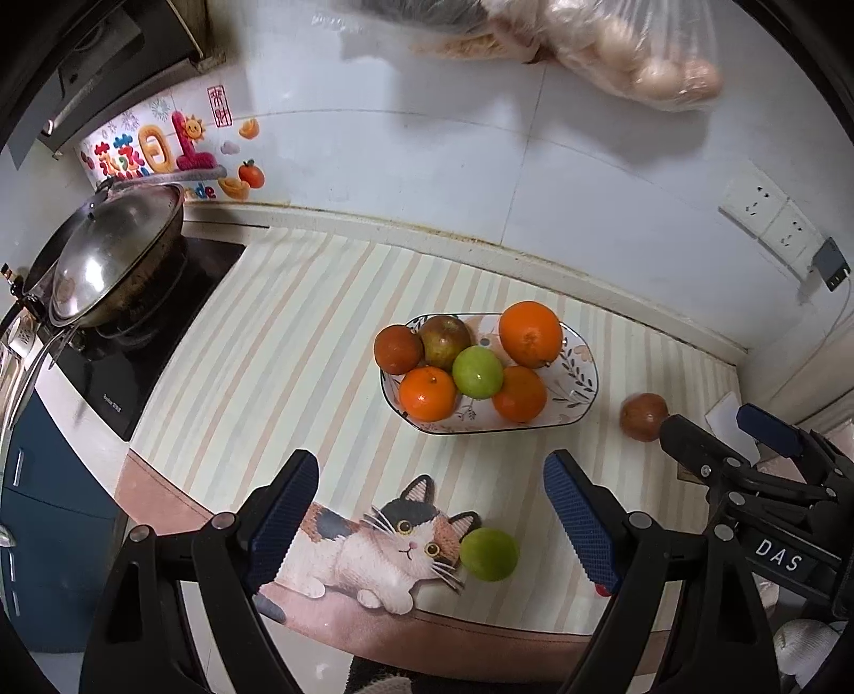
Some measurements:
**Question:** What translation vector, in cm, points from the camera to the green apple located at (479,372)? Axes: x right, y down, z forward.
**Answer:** (5.0, 1.1, 32.6)

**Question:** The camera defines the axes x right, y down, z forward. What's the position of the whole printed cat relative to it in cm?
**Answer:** (-2.6, 19.4, 31.2)

